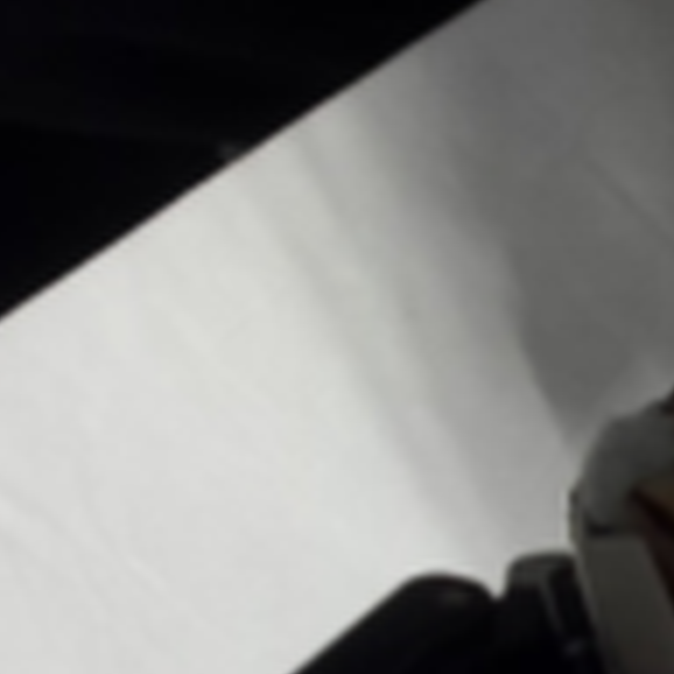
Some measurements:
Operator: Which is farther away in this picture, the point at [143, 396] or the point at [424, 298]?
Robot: The point at [143, 396]
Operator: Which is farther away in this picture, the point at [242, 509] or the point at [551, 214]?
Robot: The point at [242, 509]
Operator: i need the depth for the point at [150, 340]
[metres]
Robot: About 0.285 metres
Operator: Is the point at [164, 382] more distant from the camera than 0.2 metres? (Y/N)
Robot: Y
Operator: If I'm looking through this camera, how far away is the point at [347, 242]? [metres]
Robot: About 0.257 metres
